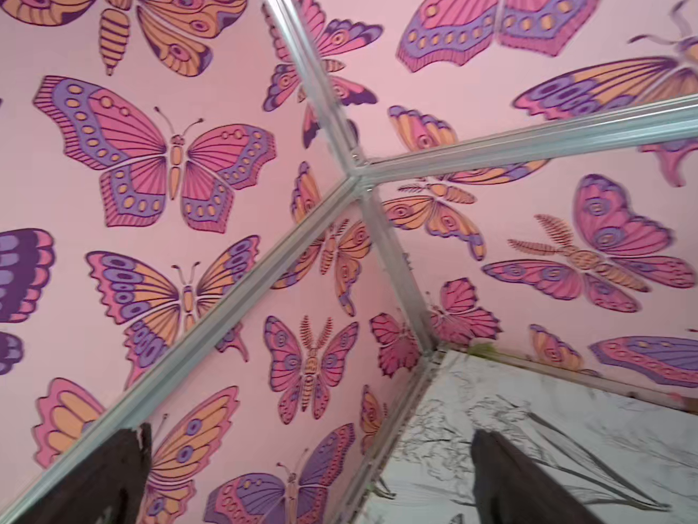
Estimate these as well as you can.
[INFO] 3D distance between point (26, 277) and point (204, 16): 37.3cm.
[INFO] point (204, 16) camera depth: 45.6cm.
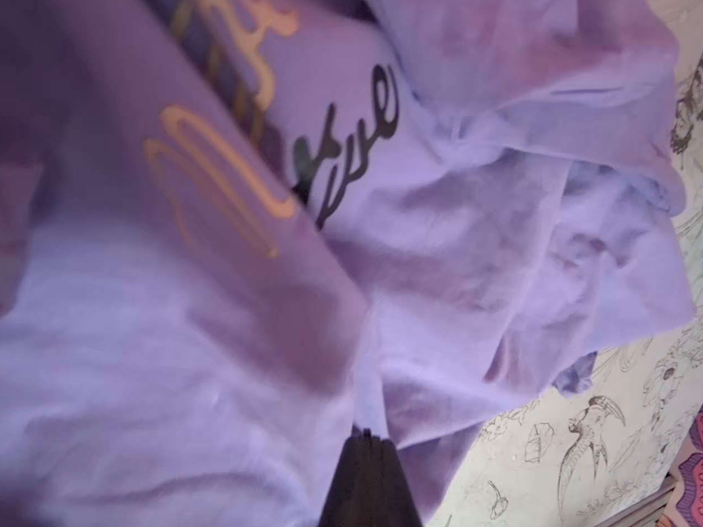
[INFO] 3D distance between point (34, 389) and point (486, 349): 14.7cm.
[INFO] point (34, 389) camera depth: 10.9cm.
